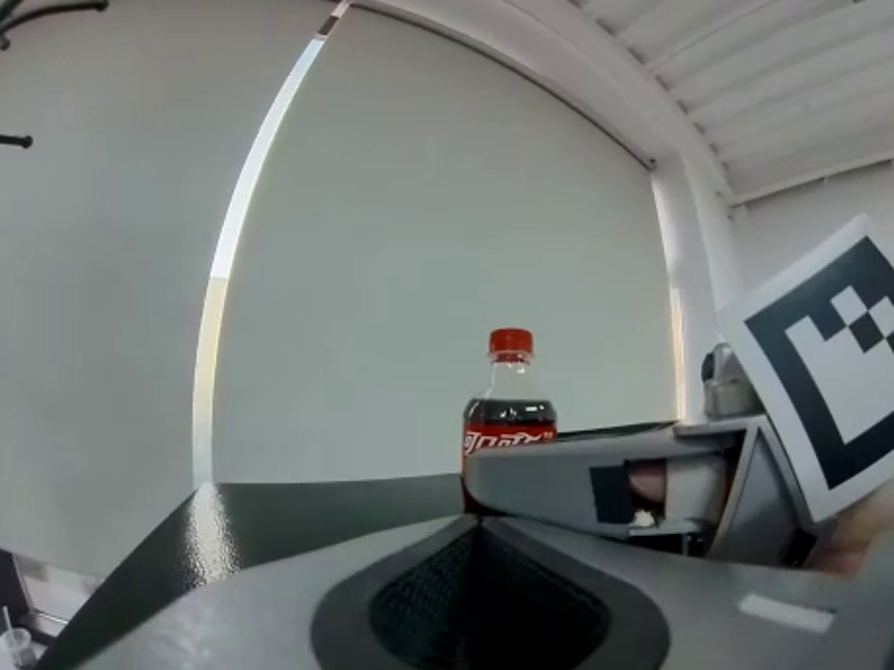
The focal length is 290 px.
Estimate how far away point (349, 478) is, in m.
0.57
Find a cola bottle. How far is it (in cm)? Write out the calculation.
Location: (511, 411)
Endpoints: (470, 402), (550, 402)
Span in the image = 550 − 470 = 80 px
Physical span ≈ 5.0 cm
Depth = focal length × physical span / span in the image = 290 × 5.0 / 80 = 18.1 cm
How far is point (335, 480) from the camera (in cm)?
55.7
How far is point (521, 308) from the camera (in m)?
0.82
